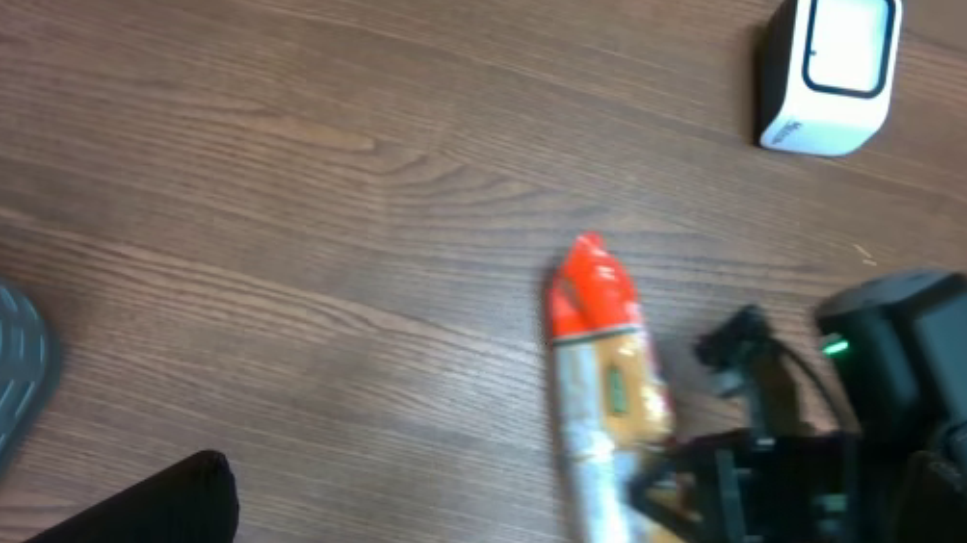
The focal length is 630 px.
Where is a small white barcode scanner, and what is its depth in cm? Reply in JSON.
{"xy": [833, 27], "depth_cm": 47.4}
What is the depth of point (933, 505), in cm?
8.1
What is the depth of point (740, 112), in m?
0.534
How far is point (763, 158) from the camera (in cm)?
52.8
